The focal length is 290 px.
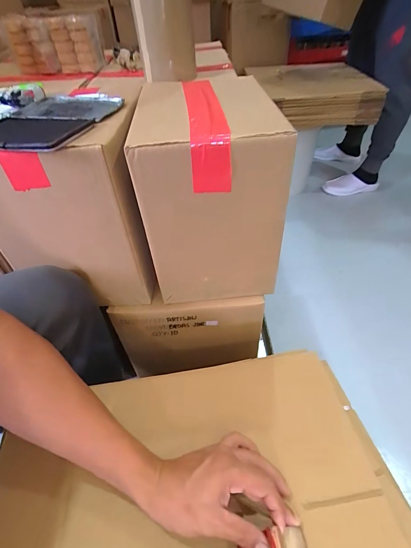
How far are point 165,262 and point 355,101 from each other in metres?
1.097

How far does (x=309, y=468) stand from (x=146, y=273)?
1.147ft

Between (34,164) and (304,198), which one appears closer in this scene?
(34,164)

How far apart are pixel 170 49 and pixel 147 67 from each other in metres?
0.049

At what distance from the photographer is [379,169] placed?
1427 millimetres

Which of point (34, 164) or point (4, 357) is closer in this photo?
point (4, 357)

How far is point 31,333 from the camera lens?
326mm

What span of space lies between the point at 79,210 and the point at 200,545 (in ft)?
1.362

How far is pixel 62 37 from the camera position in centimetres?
57.5

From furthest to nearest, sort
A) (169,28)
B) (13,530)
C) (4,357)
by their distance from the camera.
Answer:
1. (169,28)
2. (13,530)
3. (4,357)

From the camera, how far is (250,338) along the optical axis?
590 mm

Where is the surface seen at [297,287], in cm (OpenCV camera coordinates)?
(36.4, 5.4, 115.9)

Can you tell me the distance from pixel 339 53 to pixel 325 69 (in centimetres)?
93.3

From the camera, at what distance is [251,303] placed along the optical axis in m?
0.523

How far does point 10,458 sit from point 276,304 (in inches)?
36.53

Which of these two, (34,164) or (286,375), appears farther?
(286,375)

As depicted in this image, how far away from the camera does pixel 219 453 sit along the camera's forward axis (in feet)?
1.078

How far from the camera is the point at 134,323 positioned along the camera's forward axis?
1.771 ft

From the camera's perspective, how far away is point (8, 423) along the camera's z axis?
0.308 m

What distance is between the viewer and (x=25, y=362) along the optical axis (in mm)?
302

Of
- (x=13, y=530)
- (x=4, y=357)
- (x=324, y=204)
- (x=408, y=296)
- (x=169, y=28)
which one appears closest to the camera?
(x=4, y=357)

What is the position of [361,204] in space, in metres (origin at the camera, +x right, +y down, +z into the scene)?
(0.687, -0.305, 1.296)

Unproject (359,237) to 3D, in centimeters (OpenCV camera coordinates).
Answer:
(62.7, -14.9, 119.6)
